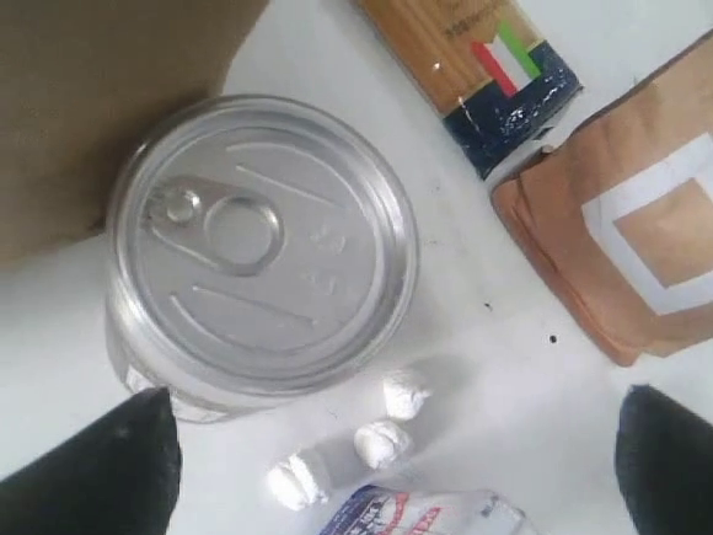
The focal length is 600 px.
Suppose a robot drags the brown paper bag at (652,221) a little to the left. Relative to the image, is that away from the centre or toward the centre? toward the centre
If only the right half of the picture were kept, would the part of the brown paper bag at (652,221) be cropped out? no
